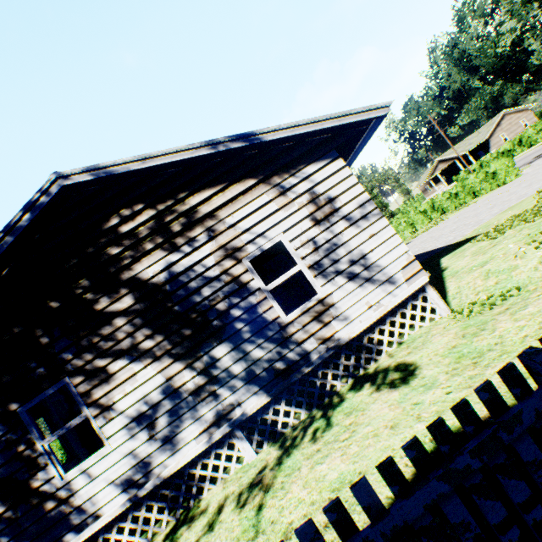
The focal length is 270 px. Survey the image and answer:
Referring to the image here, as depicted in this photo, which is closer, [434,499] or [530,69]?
[434,499]

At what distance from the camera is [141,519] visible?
5.02m

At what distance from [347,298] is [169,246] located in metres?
3.85

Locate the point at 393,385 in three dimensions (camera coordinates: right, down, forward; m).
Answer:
(2.05, 1.92, 4.54)

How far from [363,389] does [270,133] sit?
17.3ft

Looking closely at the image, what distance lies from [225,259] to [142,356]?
2.48 m

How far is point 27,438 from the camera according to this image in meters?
4.99

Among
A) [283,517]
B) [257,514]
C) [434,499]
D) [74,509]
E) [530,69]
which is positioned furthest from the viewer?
[530,69]

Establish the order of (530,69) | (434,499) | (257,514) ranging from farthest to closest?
(530,69)
(257,514)
(434,499)

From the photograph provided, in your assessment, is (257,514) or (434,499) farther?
(257,514)

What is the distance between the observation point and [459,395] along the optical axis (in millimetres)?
3553

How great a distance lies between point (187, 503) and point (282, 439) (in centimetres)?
232

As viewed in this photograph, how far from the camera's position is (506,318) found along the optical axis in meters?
4.38

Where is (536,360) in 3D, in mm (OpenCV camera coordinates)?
(1569, 528, 1602)

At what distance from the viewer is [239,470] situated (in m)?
5.16

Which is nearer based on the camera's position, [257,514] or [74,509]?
[257,514]

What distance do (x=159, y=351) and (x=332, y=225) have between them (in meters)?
4.37

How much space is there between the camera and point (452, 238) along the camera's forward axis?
11461 millimetres

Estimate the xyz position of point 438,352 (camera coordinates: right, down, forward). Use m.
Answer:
(2.84, 1.39, 4.60)

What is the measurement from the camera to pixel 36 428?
503 centimetres

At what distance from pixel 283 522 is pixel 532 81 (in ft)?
342

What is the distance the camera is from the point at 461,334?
15.3 feet

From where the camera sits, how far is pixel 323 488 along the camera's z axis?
3.47 m
